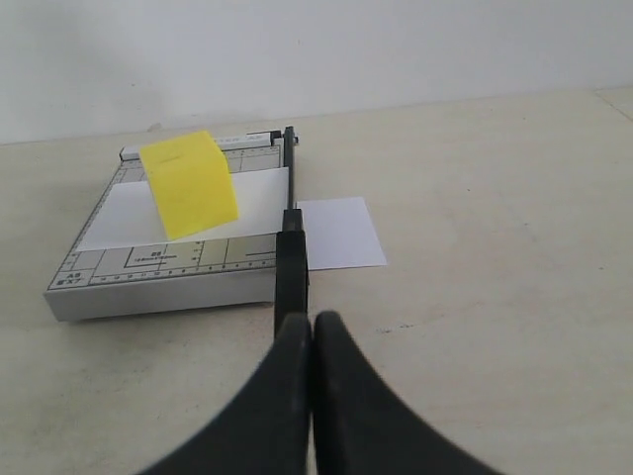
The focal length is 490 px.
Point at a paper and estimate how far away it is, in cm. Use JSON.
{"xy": [185, 167], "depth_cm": 37.6}
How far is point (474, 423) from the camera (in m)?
0.288
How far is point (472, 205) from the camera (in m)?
0.464
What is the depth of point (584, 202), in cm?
45.1
